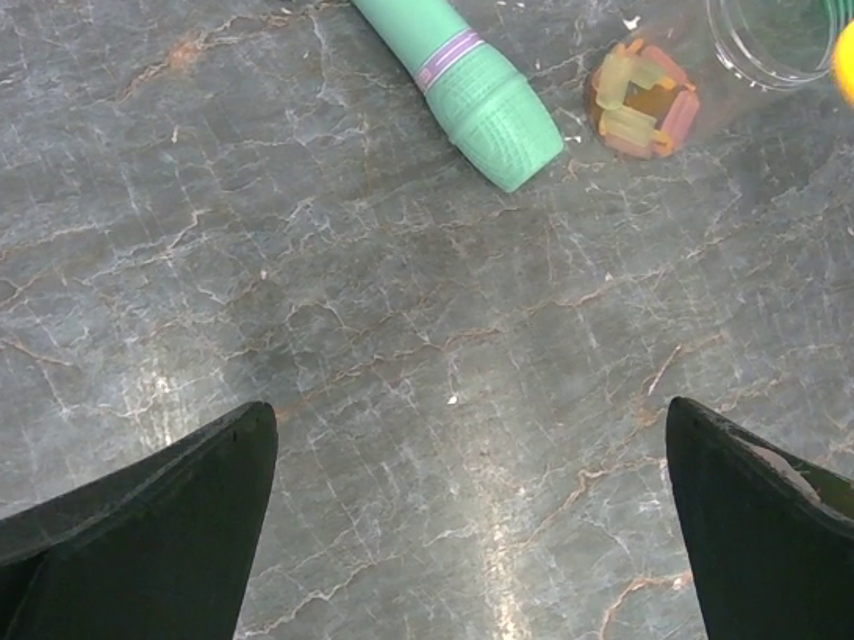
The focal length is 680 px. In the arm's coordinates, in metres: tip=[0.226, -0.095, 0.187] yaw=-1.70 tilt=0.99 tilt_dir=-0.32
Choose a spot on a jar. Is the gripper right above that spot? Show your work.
Jar: at (731, 47)
Spot straight below the gripper: (366, 403)
Gap right in the picture ≈ 0.122 m
Gap up in the picture ≈ 0.135 m
Picture right, in the arm's axes = (cos(yaw), sin(yaw)) = (cos(-1.70), sin(-1.70)) = (-0.129, -0.992)
Picture up, in the arm's axes = (-sin(yaw), cos(yaw)) = (0.992, -0.129)
Move = gap right × picture right + gap up × picture up = 0.122 × (-0.129, -0.992) + 0.135 × (0.992, -0.129) = (0.118, -0.138) m
Target = tip + move = (0.226, -0.095) + (0.118, -0.138) = (0.344, -0.233) m
Distance to move = √(0.118² + (-0.138)²) = 0.182 m
Lined up (within 0.02 m)? 0.182 ≥ 0.02, so no
